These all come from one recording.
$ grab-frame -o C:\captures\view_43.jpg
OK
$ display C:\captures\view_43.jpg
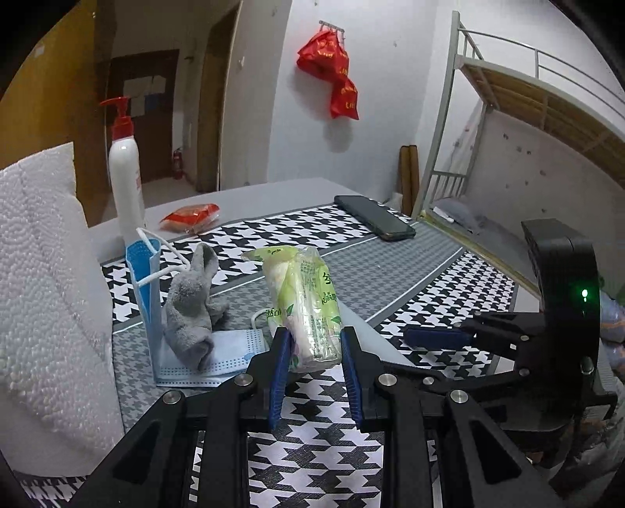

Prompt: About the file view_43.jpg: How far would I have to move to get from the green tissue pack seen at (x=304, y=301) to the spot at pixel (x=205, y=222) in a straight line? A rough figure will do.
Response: 246 millimetres

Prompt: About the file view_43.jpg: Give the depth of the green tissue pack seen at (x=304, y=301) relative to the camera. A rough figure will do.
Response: 128 millimetres

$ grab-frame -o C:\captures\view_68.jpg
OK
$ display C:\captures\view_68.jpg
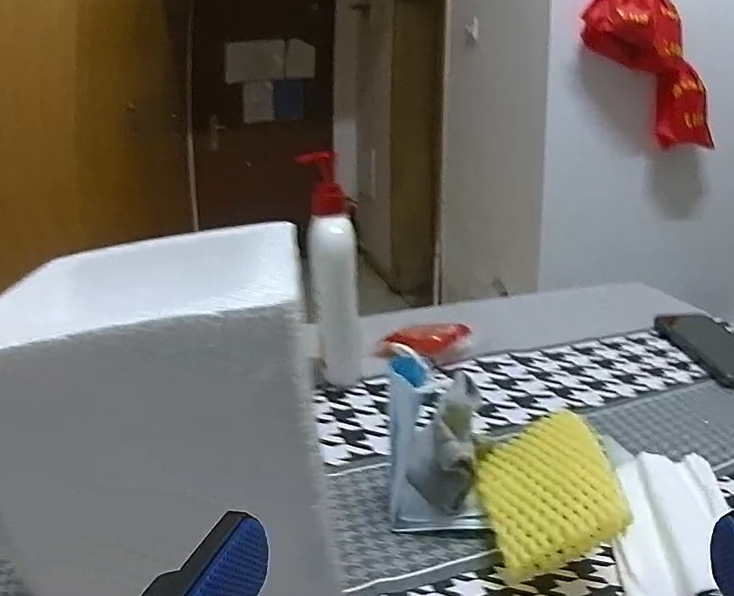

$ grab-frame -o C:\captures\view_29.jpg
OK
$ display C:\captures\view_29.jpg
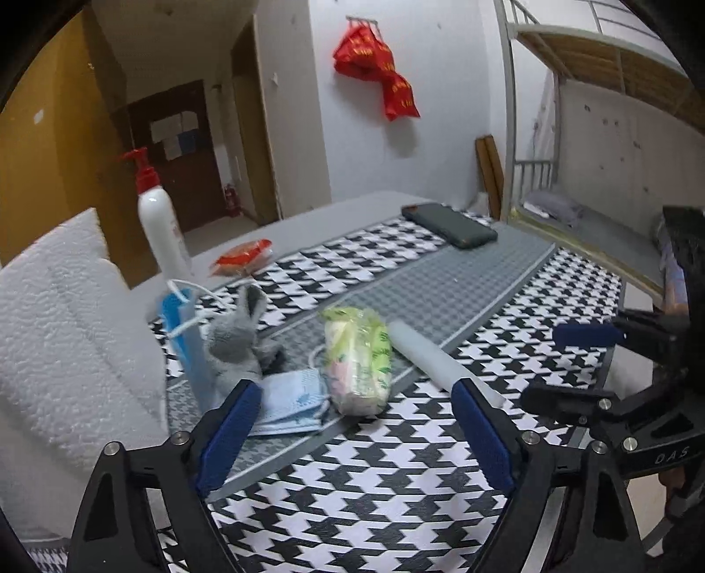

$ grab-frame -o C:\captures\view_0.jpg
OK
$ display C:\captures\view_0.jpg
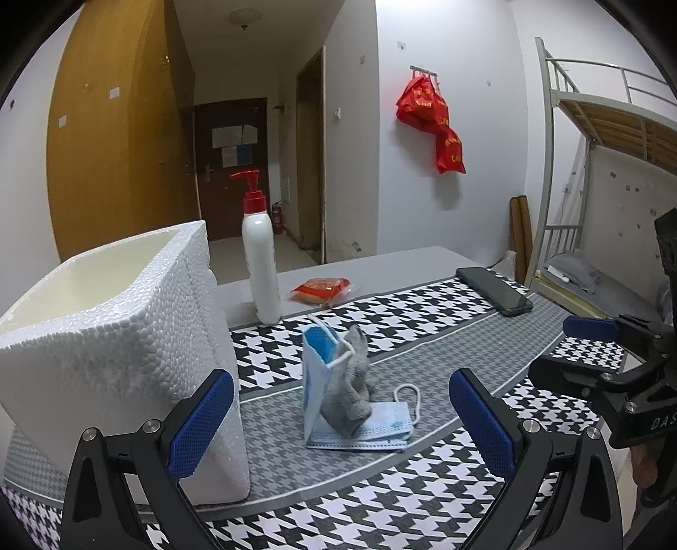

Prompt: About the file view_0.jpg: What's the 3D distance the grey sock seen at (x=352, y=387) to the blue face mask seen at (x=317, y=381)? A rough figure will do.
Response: 23 millimetres

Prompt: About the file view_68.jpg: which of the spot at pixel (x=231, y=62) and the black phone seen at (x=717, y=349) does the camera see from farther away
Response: the spot at pixel (x=231, y=62)

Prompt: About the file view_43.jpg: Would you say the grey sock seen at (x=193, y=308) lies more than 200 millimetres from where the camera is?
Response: no

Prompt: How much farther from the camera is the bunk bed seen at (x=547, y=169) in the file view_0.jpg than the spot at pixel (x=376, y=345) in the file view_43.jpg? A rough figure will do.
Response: 700 millimetres

